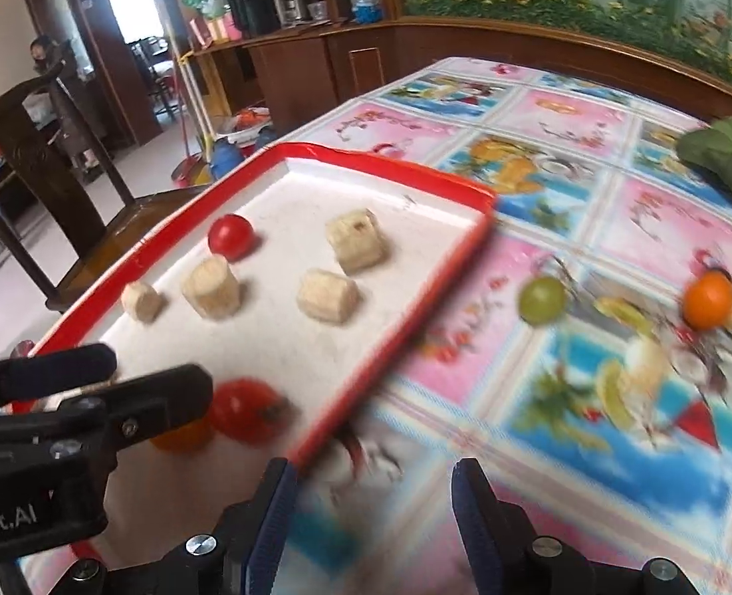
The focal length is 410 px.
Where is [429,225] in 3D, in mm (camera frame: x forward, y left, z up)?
(265, -42, 48)

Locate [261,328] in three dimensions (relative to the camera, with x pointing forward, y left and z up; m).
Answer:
(0.223, 0.058, -0.016)

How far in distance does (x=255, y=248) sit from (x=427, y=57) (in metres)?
1.238

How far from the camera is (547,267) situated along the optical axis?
0.746 feet

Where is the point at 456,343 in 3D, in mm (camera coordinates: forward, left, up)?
(200, -45, -22)

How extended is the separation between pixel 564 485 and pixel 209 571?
0.460 ft

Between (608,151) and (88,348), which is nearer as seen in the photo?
(88,348)

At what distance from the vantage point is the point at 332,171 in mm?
316

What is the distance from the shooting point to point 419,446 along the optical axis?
165 millimetres

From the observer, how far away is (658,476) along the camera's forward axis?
0.133m

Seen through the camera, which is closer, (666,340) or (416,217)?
(666,340)

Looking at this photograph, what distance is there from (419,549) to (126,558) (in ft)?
0.451

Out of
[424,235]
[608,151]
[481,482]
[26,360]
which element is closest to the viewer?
[481,482]

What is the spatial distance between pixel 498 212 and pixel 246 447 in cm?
21.8

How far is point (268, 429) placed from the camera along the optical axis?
16.9 cm

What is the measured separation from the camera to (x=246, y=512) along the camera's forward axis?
0.272 feet

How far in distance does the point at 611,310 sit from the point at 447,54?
4.094ft

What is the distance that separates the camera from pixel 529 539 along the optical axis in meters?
0.071

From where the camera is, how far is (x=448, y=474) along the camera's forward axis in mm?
154

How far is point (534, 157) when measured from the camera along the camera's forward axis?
322 mm

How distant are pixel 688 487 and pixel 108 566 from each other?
0.273 meters

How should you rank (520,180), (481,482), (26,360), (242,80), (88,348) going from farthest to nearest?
(242,80) → (520,180) → (88,348) → (26,360) → (481,482)

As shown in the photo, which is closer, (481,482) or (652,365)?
(481,482)
